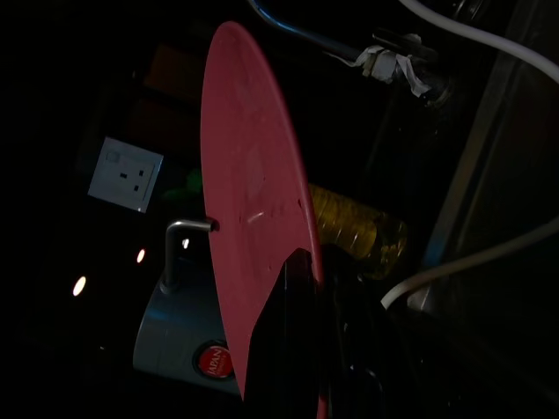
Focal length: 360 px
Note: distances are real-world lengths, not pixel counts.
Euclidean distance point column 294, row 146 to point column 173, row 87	0.44 m
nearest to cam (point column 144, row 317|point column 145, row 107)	point column 144, row 317
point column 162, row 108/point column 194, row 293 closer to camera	point column 194, row 293
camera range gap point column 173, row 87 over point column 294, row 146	0.39 m
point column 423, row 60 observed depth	0.38 m
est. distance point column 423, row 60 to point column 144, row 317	0.40 m
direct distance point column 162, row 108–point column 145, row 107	0.02 m
